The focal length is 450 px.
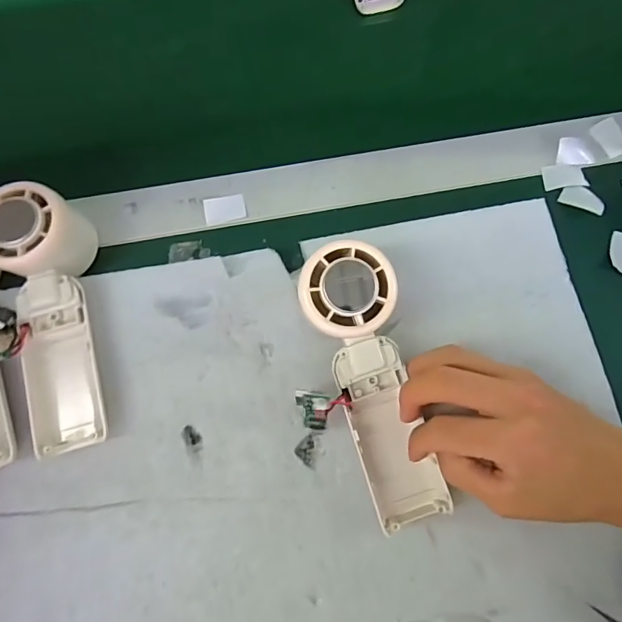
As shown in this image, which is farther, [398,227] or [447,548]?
[398,227]

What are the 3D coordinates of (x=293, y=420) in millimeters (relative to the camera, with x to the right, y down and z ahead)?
(-11, 67, 301)

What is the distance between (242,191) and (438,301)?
16.3 cm

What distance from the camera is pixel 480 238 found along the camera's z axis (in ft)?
1.04

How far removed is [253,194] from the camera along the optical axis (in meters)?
0.33

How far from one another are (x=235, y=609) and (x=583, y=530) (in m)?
0.21

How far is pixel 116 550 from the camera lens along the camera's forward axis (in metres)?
0.28

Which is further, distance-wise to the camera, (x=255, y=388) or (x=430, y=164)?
(x=430, y=164)

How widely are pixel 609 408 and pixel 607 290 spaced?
0.08 m

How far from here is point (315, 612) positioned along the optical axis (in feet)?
0.93

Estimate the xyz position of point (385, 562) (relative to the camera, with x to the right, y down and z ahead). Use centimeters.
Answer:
(4.4, 14.4, 28.7)

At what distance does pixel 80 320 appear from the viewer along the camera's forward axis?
0.29 m

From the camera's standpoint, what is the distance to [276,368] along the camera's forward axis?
12.05 inches

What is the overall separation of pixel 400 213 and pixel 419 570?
0.737 feet

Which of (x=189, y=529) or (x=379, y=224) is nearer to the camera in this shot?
(x=189, y=529)

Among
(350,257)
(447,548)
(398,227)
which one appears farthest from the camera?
(398,227)

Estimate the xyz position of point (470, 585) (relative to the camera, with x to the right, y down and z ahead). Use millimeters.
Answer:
(92, 154, 284)

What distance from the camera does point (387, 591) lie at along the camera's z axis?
284mm

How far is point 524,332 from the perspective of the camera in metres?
0.30

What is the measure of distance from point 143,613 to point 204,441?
0.313 ft

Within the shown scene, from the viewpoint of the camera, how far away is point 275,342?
308 millimetres

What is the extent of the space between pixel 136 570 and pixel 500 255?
0.30m

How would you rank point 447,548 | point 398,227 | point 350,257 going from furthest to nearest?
point 398,227
point 447,548
point 350,257
